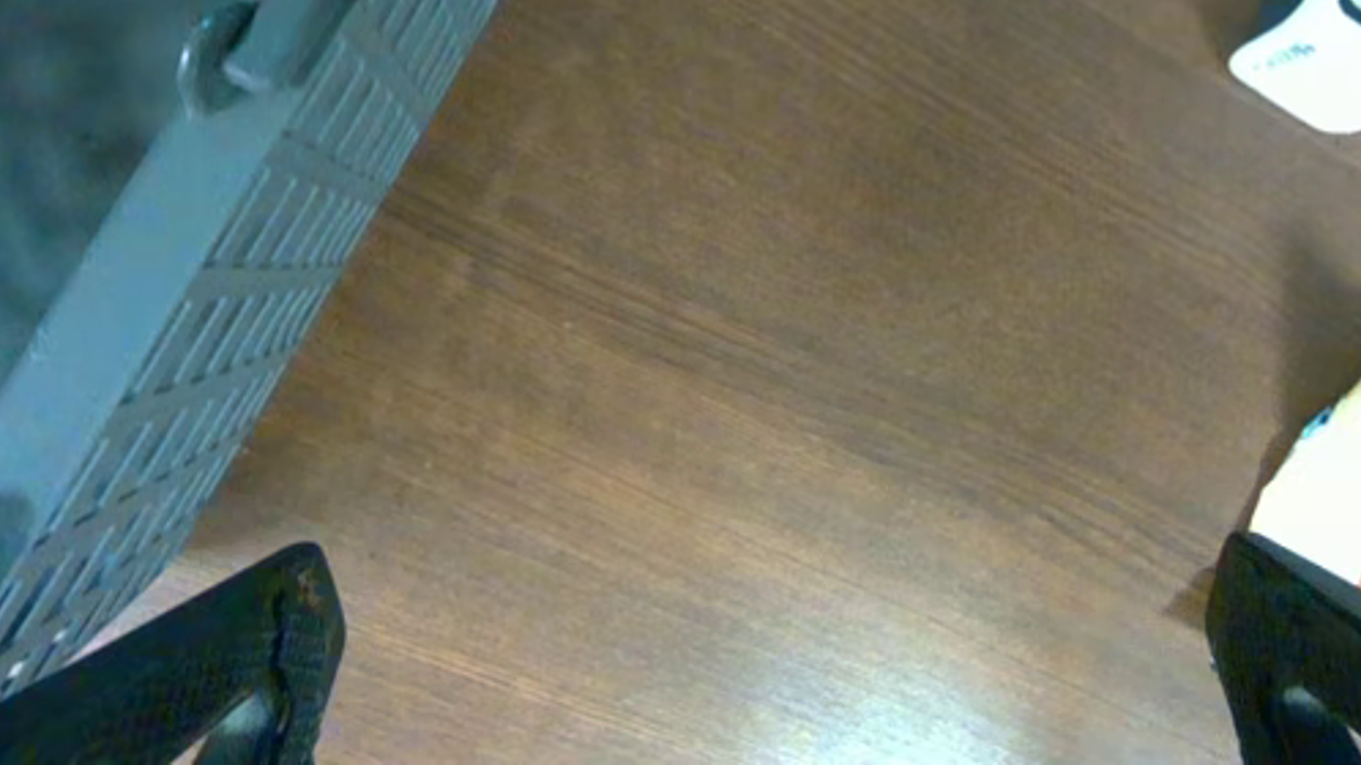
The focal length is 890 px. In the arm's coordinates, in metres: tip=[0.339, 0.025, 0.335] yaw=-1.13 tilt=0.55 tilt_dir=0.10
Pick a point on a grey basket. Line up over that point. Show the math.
Grey basket: pixel (132, 312)
Where the gripper would land: (634, 383)
Gap right in the image ~ -0.096 m
Gap up in the image ~ 0.030 m
Image right, in the arm's axes = (cos(yaw), sin(yaw)) = (cos(-1.13), sin(-1.13)) = (0.427, -0.904)
Image up, in the arm's axes = (-sin(yaw), cos(yaw)) = (0.904, 0.427)
Move = gap right * image right + gap up * image up = -0.096 * (0.427, -0.904) + 0.030 * (0.904, 0.427) = (-0.014, 0.100) m
Target = tip + move = (0.339, 0.025) + (-0.014, 0.100) = (0.325, 0.125) m
Distance to move = sqrt((-0.014)**2 + 0.100**2) = 0.101 m
Lined up before the move (within 0.02 m)? 0.101 >= 0.02, so no
